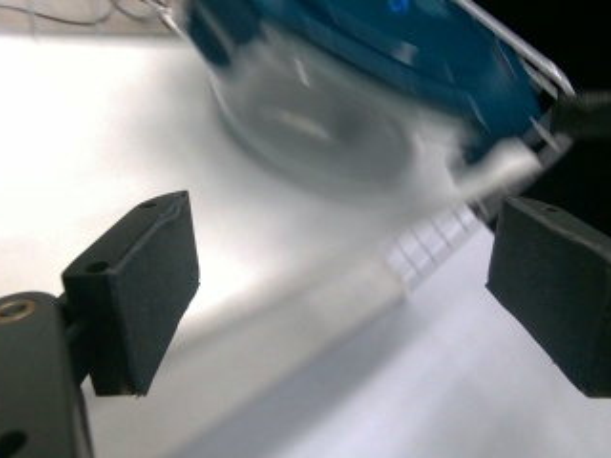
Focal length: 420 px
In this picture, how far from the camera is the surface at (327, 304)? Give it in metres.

Roughly 0.386 metres from the viewpoint.

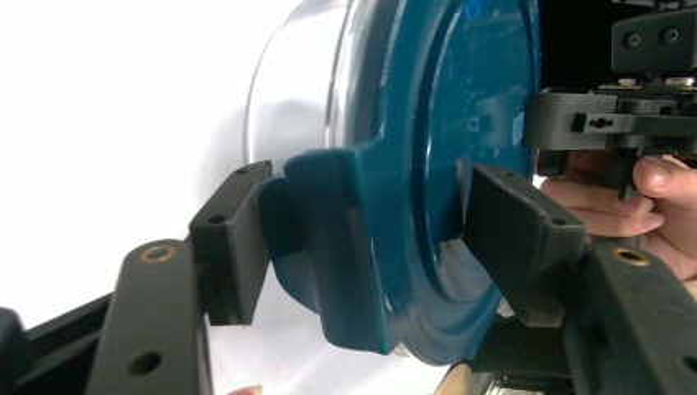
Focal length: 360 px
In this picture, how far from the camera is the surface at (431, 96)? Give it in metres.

Roughly 0.088 metres from the viewpoint.

